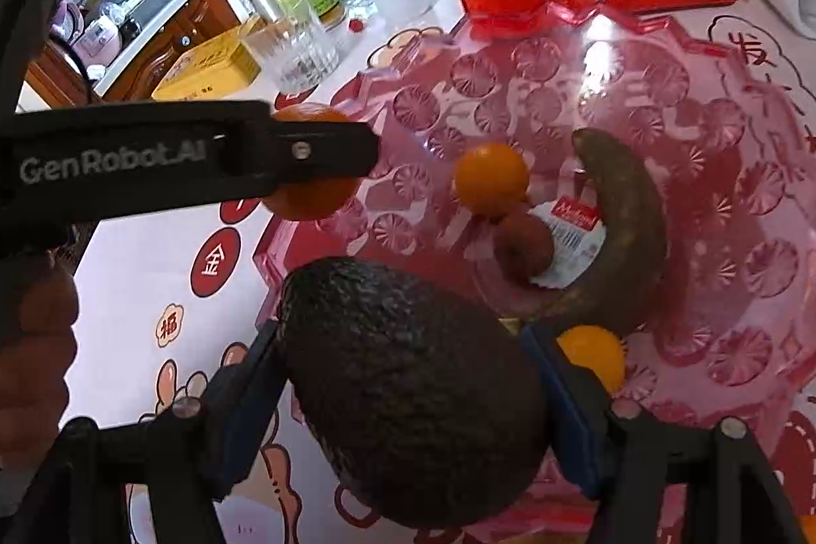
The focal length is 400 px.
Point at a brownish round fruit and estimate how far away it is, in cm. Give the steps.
Location: (527, 247)
Edges: (499, 222), (545, 272)
Apparent size = √((545 − 499)² + (272 − 222)²) = 68 px
Physical size ≈ 3.4 cm
Depth = focal length × physical size / apparent size = 400 × 3.4 / 68 = 20.0 cm
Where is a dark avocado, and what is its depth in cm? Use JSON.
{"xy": [410, 392], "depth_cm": 7.4}
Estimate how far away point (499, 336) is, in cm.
8.5
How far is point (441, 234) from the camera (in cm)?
23.9
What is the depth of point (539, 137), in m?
0.244
